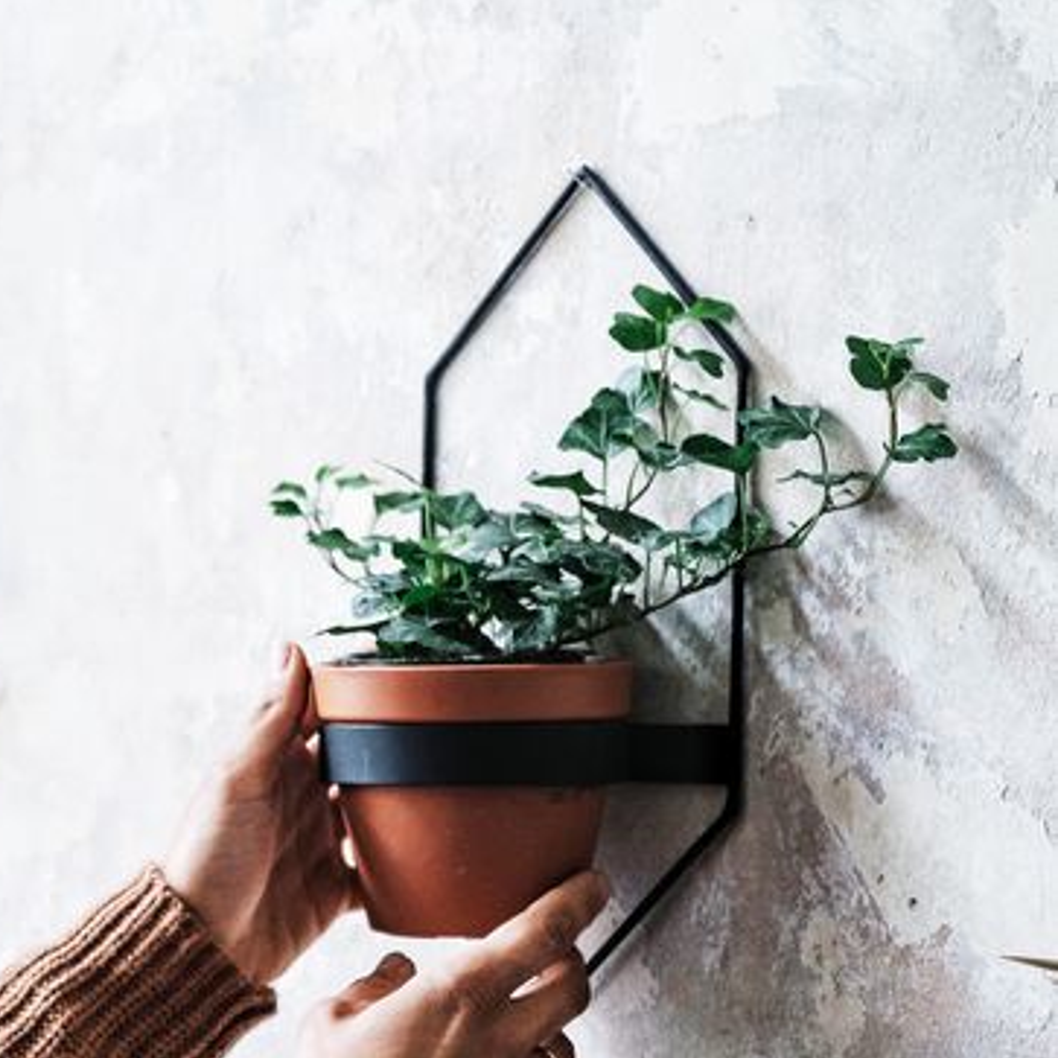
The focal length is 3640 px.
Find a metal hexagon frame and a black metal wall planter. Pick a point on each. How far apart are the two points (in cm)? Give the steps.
Metal hexagon frame: pixel (648, 738), depth ≈ 142.0 cm
Black metal wall planter: pixel (575, 738), depth ≈ 134.7 cm
Gap across the image ≈ 3.3 cm
Depth gap = 142.0 - 134.7 = 7.3 cm
Total distance = sqrt(gap across the image^2 + depth gap^2) = sqrt(3.3^2 + 7.3^2) = 8.0 cm
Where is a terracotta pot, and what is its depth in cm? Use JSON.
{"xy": [467, 820], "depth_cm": 135.2}
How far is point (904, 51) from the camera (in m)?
1.352
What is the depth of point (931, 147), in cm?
134.6
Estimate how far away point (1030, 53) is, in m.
1.319
